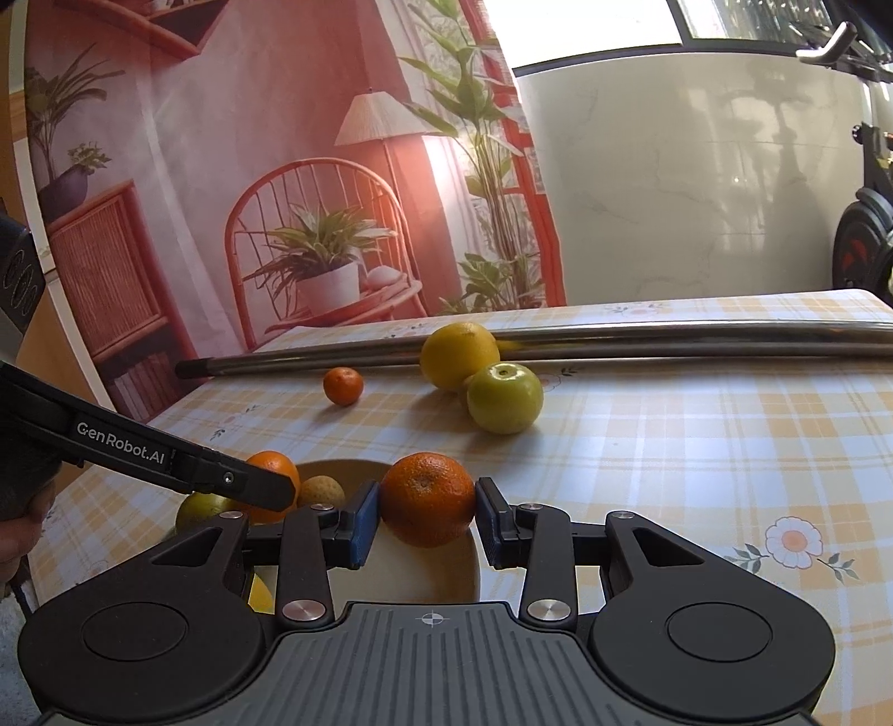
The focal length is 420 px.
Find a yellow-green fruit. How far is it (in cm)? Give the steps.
Pixel: (457, 351)
Edge pixels: (424, 376), (488, 331)
Span in pixels = sqrt((488 - 424)**2 + (376 - 331)**2) = 78 px
True span ~ 6.0 cm
Depth = focal length * true span / span in pixels = 420 * 6.0 / 78 = 32.3 cm
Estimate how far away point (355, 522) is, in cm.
10.6
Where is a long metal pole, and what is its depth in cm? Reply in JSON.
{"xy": [668, 339], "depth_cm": 27.3}
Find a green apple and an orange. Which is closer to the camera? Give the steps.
Green apple: at (503, 394), depth ~ 24.5 cm
Orange: at (426, 495), depth ~ 12.9 cm
Compare the depths: 12.9 < 24.5
Answer: orange
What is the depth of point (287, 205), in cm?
76.0
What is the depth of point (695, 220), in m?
1.044
